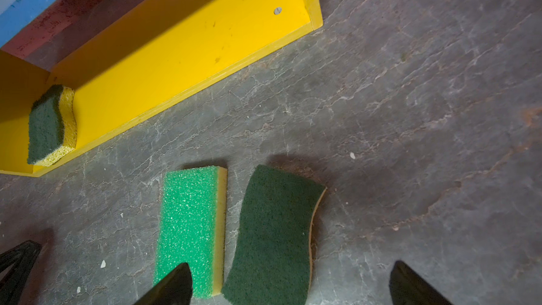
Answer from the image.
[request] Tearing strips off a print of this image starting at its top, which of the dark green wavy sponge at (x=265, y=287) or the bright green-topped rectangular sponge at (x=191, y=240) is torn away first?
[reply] The bright green-topped rectangular sponge
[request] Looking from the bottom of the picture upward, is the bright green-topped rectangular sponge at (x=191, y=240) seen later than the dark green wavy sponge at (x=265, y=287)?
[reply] Yes
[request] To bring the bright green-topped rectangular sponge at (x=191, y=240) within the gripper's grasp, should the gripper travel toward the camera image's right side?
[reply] No
